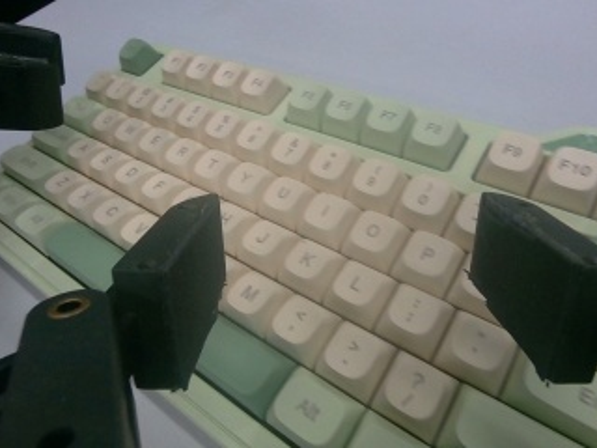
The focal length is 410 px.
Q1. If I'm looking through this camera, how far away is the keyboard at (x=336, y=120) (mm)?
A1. 162 mm.

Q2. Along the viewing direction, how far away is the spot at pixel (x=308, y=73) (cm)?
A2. 25.1 cm.

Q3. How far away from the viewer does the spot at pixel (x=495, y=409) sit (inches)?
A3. 3.8 in.

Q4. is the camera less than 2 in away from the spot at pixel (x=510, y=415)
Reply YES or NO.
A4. NO.

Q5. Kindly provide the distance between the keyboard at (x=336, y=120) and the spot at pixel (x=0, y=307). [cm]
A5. 16.9 cm.

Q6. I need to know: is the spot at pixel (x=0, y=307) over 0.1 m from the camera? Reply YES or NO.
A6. YES.

